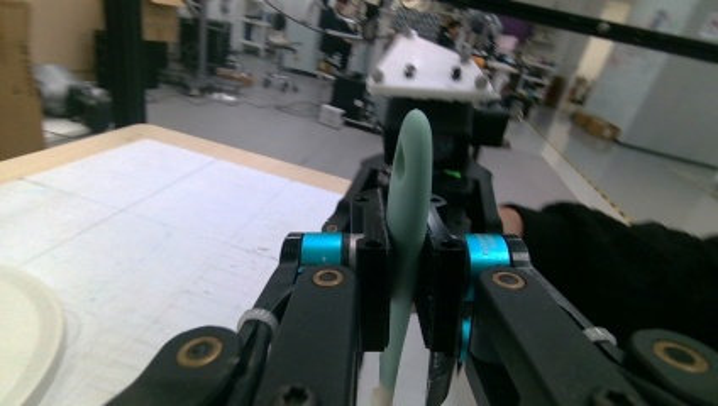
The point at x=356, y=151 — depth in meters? roughly 2.71 metres
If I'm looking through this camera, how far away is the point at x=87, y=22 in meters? roughly 2.59 metres
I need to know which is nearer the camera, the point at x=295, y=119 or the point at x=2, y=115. the point at x=2, y=115
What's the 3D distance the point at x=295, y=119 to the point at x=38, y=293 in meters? roughly 2.93 metres
